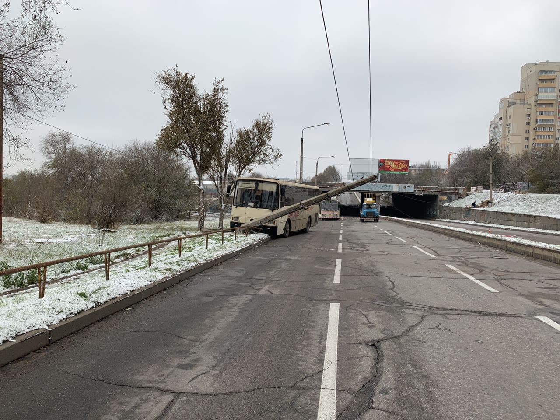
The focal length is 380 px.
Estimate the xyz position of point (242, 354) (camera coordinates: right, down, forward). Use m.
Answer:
(-0.43, 1.66, 4.40)

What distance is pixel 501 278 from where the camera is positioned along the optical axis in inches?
364

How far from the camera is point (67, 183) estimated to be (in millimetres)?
42062

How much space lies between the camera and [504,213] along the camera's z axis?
39.0 metres

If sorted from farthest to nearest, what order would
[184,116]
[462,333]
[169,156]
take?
[169,156] → [184,116] → [462,333]

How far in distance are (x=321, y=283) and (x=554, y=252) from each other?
29.3ft

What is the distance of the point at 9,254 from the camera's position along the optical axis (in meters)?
12.3

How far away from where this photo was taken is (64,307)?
5.42 metres

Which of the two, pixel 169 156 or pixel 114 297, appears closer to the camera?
pixel 114 297

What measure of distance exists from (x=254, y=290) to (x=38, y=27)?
35.0 feet

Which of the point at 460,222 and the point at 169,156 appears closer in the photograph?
the point at 169,156

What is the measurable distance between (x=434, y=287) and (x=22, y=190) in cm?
3380

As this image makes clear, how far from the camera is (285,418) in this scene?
305 centimetres

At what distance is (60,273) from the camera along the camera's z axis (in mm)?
9578

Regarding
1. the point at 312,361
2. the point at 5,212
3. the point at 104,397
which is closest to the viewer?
the point at 104,397

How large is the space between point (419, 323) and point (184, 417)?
374 centimetres

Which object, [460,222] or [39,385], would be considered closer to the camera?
[39,385]

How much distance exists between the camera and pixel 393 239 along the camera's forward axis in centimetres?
2052

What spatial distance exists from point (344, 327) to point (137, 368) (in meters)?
2.78

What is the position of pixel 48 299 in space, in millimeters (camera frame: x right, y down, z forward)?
(-3463, 1340, 5738)

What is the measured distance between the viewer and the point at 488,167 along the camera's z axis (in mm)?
66250

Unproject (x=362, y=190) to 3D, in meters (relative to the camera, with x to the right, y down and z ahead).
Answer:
(13.84, -3.25, 63.94)

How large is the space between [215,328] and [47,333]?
6.79ft
